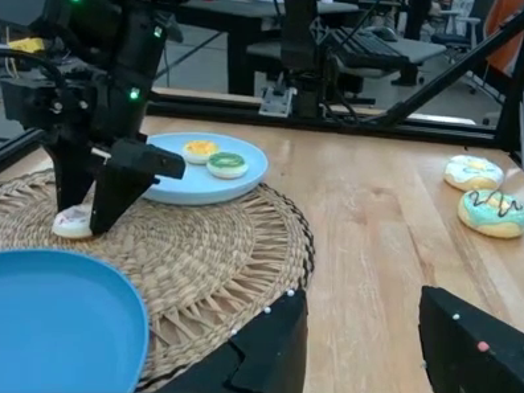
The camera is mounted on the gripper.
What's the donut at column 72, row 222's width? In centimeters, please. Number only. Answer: 3.1
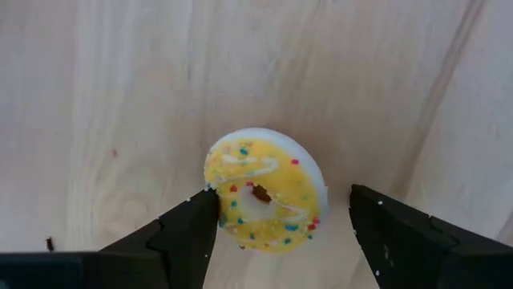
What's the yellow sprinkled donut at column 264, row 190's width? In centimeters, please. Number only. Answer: 3.8
